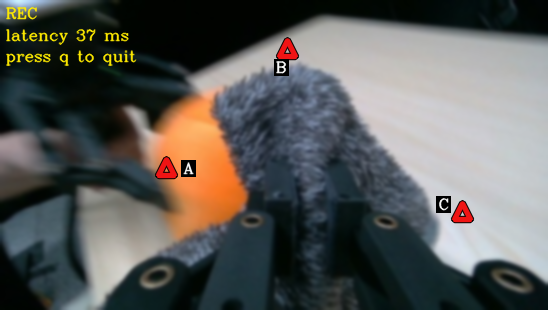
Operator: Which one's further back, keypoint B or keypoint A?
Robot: Looking at keypoint B and keypoint A, the one further back is keypoint B.
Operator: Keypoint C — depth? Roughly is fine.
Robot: In camera coordinates, keypoint C has a depth of 8 inches.
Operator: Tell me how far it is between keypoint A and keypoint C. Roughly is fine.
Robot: Taking depth into account, keypoint A and keypoint C are 8 inches apart.
